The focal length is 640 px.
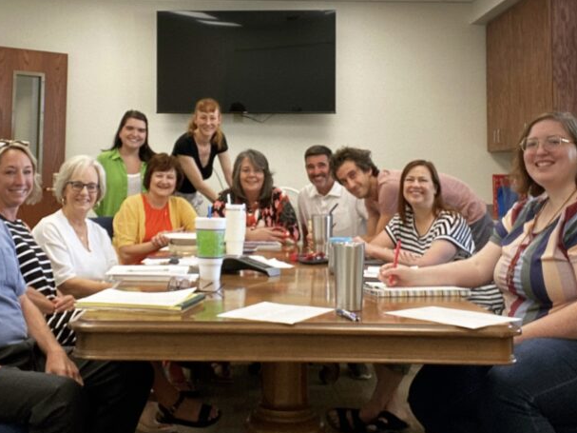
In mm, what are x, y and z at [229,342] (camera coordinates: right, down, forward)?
(-112, 237, 1205)

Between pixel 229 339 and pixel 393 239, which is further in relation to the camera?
pixel 393 239

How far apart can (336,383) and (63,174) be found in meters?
1.75

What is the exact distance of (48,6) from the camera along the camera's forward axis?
5.34 metres

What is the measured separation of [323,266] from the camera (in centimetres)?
226

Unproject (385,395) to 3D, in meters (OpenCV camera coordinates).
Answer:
(0.40, 0.73, 2.65)

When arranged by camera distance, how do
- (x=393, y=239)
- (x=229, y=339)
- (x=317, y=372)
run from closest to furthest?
(x=229, y=339)
(x=393, y=239)
(x=317, y=372)

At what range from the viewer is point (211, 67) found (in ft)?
17.4

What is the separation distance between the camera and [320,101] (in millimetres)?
5373

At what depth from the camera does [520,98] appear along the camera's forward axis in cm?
488

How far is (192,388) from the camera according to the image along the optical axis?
3.13 m

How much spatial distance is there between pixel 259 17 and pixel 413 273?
3.94m

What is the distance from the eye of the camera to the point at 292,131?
18.1ft

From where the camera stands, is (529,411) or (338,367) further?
(338,367)

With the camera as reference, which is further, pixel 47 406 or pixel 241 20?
pixel 241 20

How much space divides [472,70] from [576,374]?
450 cm

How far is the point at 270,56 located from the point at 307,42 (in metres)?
0.33

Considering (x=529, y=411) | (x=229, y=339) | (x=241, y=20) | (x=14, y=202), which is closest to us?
(x=229, y=339)

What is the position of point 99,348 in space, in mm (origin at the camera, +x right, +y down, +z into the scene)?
(-356, 249, 1192)

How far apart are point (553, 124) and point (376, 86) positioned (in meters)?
3.92

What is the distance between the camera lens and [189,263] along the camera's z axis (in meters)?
2.14

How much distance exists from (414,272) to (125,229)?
1.76 metres

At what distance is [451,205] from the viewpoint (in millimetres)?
2826
